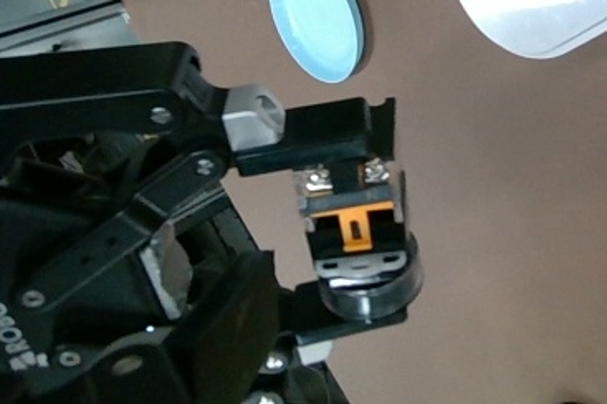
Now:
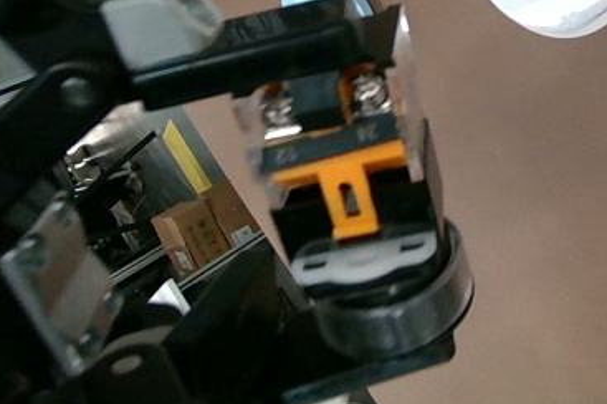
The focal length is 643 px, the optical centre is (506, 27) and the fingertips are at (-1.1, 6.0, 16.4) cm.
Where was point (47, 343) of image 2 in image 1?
[160, 299]
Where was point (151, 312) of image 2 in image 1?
[206, 277]
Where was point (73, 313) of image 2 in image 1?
[173, 281]
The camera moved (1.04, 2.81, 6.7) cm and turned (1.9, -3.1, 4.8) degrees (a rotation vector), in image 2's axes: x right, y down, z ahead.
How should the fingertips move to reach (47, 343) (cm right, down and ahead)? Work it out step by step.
Match in image 1: (160, 299)
Lens distortion: small
Corrected for the turn = (160, 299) rotated by (-1.9, 3.1, -4.8) degrees = (223, 343)
Parallax in x = 223 - 47 = 176 px
Pixels from centre = 223 - 506 = -283 px
Depth = (focal length · move right - pixels from centre · move ahead) / parallax = (643 · 1.04 - (-283) · 6.7) / 176 = (668.72 - (-1896.1)) / 176 = 2564.82 / 176 = 14.6 cm
Right of the camera ≈ -10.6 cm
Down from the camera ≈ 7.3 cm
Offset = (right, down, depth) - fingertips = (-10.6, 7.3, 14.6) - (-1.1, 6.0, 16.4) = (-9.5, 1.3, -1.8) cm
Would closing now pinch that exact spot? no
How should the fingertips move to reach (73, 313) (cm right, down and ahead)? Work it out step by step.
Match in image 1: (173, 281)
Lens distortion: small
Corrected for the turn = (173, 281) rotated by (-1.9, 3.1, -4.8) degrees = (234, 325)
Parallax in x = 234 - 73 = 161 px
Pixels from centre = 234 - 506 = -272 px
Depth = (focal length · move right - pixels from centre · move ahead) / parallax = (643 · 1.04 - (-272) · 6.7) / 161 = (668.72 - (-1822.4)) / 161 = 2491.12 / 161 = 15.5 cm
Right of the camera ≈ -10.6 cm
Down from the camera ≈ 7.0 cm
Offset = (right, down, depth) - fingertips = (-10.6, 7.0, 15.5) - (-1.1, 6.0, 16.4) = (-9.5, 1.0, -0.9) cm
Would closing now pinch that exact spot? no
